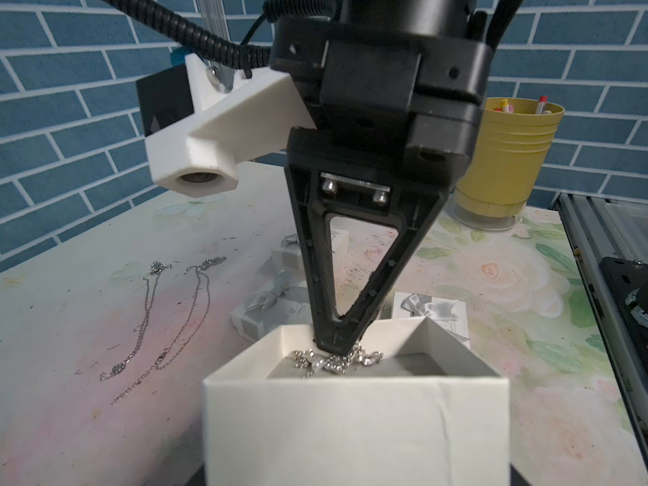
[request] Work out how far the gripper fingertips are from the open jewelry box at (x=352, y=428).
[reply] About 4.5 centimetres.
